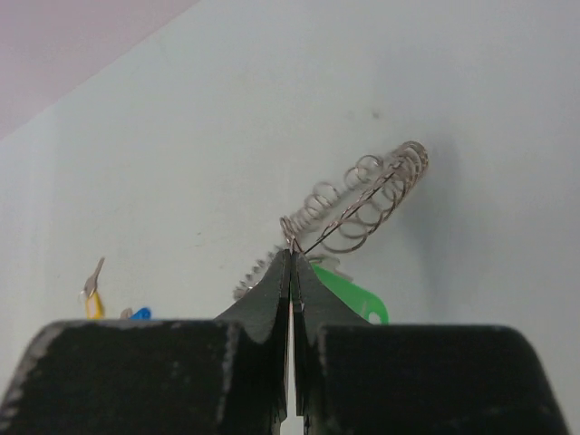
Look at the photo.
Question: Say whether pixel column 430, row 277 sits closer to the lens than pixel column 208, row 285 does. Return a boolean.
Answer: True

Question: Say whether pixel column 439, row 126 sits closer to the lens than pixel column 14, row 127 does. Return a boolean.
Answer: True

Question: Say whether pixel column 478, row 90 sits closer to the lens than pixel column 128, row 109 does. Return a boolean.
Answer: True

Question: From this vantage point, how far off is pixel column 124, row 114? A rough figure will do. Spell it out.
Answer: Nineteen inches

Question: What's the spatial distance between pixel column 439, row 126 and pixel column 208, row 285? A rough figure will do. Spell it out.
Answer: Ten inches

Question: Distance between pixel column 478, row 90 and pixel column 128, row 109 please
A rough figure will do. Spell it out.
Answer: Seventeen inches

